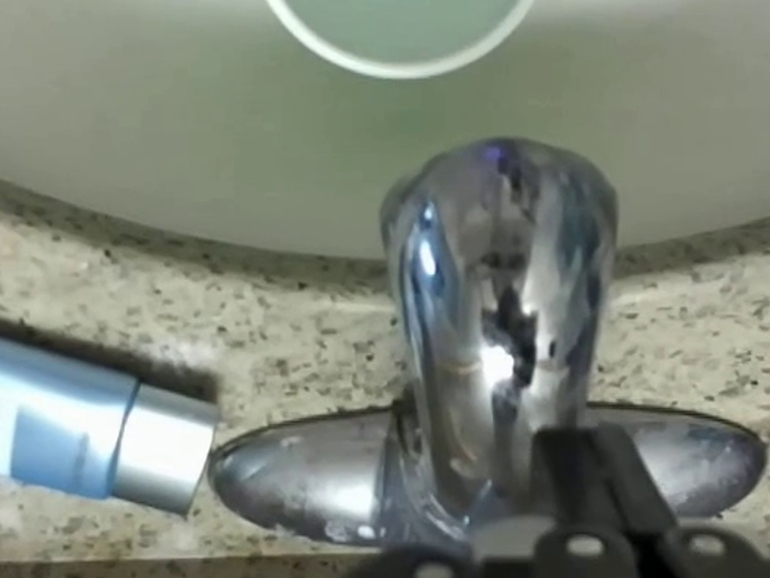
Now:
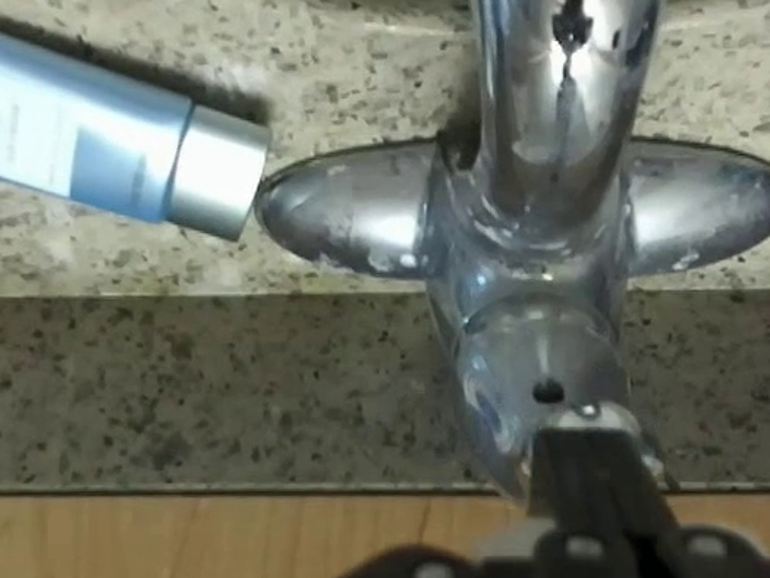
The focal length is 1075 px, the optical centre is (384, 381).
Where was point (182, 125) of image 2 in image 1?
[126, 404]
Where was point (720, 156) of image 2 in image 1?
[687, 419]
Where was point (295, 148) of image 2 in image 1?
[247, 419]
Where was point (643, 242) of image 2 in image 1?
hidden
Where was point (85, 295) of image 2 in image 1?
[35, 561]
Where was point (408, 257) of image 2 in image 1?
[366, 529]
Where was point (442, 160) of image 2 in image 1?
[397, 431]
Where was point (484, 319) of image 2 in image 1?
out of view
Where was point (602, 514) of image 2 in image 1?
on the gripper
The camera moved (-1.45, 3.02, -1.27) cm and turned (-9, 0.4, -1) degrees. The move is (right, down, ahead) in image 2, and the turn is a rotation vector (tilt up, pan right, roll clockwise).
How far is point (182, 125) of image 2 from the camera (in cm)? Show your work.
Match in image 1: (126, 404)
Lens distortion: small
Without the rotation = (126, 404) rotated by (9, -0.4, 1) degrees = (117, 229)
Parallax in y = 229 - 125 = 104 px
Pixels from centre = 229 - 381 = -152 px
Depth = (focal length * move down - pixels from centre * move ahead) / parallax = (1075 * 3.02 - (-152) * (-1.27)) / 104 = (3246.5 - 193.04) / 104 = 3053.46 / 104 = 29.4 cm
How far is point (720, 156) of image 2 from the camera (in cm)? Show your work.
Match in image 1: (687, 419)
Lens distortion: small
Without the rotation = (687, 419) rotated by (9, -0.4, 1) degrees = (682, 255)
Parallax in y = 255 - 156 = 99 px
Pixels from centre = 255 - 381 = -126 px
Depth = (focal length * move down - pixels from centre * move ahead) / parallax = (1075 * 3.02 - (-126) * (-1.27)) / 99 = (3246.5 - 160.02) / 99 = 3086.48 / 99 = 31.2 cm
